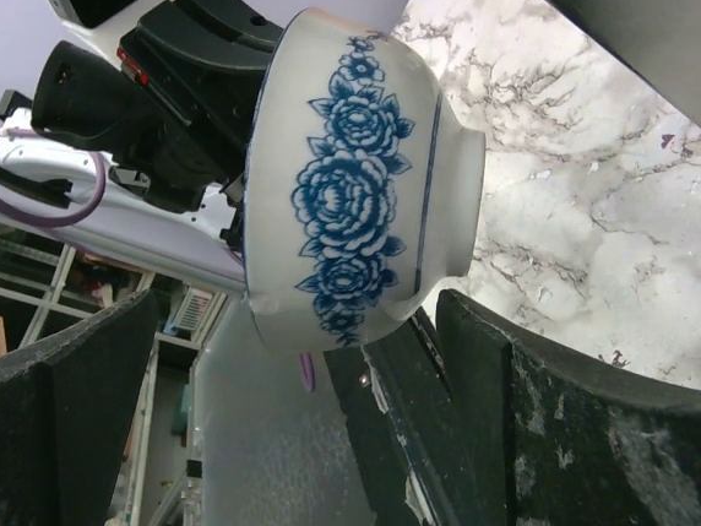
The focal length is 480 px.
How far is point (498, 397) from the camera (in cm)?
9.7
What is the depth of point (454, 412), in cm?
36.4
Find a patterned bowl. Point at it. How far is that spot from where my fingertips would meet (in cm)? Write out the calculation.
Where the fingertips would meet: pixel (293, 298), depth ≈ 14.9 cm
Patterned bowl: pixel (364, 169), depth ≈ 12.4 cm
Ahead = object depth - fingertip depth = 12.4 - 14.9 = -2.5 cm
Right of the fingertips ≈ 1.9 cm
Down from the fingertips ≈ -3.6 cm
Distance = sqrt(ahead^2 + right^2 + down^2) = sqrt((-2.5)^2 + 1.9^2 + (-3.6)^2) = 4.8 cm
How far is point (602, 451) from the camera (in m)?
0.062
